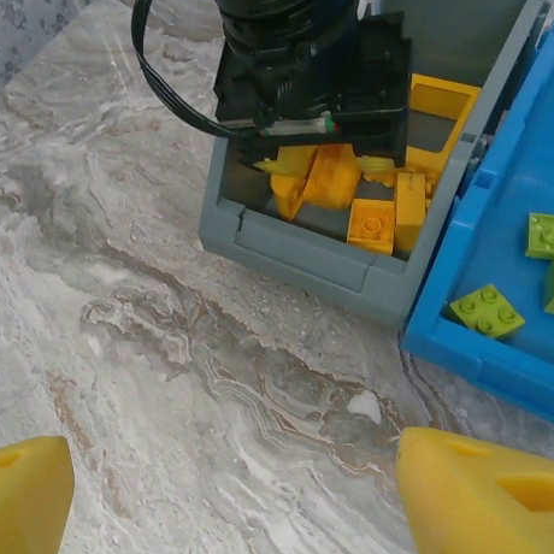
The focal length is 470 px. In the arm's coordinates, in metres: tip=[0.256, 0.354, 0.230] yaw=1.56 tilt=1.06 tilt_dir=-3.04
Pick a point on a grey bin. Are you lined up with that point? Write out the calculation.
Grey bin: at (305, 246)
Where the gripper would land if lowered straight down: (309, 546)
Error right in the picture ≈ 0.019 m
Error up in the picture ≈ 0.162 m
Picture right, in the arm's axes = (cos(yaw), sin(yaw)) = (cos(1.56), sin(1.56)) = (0.011, 1.000)
Picture up, in the arm's axes = (-sin(yaw), cos(yaw)) = (-1.000, 0.011)
Move = error right × picture right + error up × picture up = 0.019 × (0.011, 1.000) + 0.162 × (-1.000, 0.011) = (-0.162, 0.021) m
Goal = tip + move = (0.256, 0.354) + (-0.162, 0.021) = (0.094, 0.375) m
Length of the move = √((-0.162)² + 0.021²) = 0.163 m
Lined up (within 0.02 m)? 0.163 ≥ 0.02, so no
